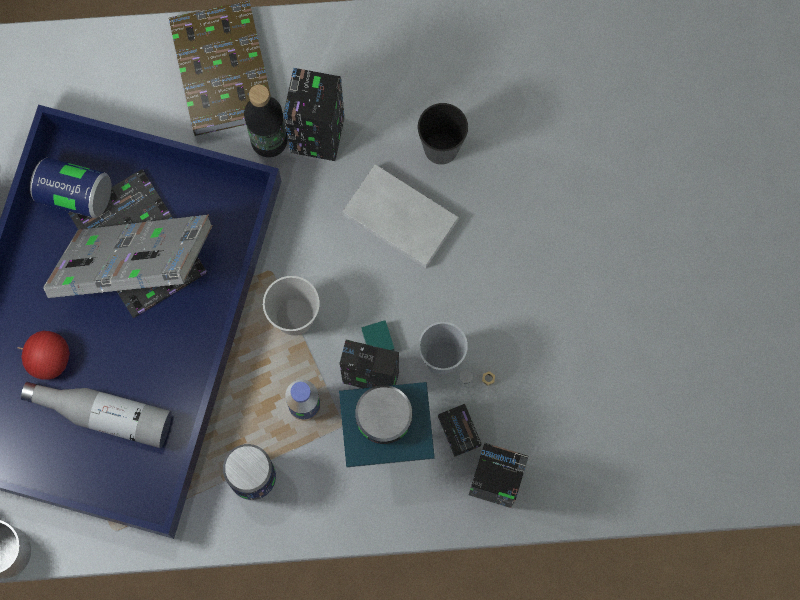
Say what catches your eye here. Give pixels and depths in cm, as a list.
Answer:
- box (400, 216): 297.7 cm
- can (383, 414): 275.9 cm

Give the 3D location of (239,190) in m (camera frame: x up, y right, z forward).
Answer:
(0.178, -0.260, 3.006)

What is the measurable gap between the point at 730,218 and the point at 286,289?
2.388 ft

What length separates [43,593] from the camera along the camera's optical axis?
3719mm

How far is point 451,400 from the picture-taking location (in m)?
2.94

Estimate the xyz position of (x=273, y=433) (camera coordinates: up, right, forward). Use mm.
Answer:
(-211, -199, 2923)

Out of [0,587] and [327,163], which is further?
[0,587]

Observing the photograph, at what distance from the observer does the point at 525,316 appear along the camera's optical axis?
296.5cm

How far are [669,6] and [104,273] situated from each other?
1.03 meters

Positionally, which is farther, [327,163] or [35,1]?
[35,1]

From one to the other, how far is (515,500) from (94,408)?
0.67m

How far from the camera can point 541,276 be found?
297.9 cm

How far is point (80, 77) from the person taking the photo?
10.007ft

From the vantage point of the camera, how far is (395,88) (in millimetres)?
3047

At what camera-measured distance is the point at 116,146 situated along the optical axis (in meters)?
3.02

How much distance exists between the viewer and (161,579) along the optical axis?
12.223 feet

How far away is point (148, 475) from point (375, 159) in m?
0.63

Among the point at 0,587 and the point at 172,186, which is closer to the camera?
the point at 172,186
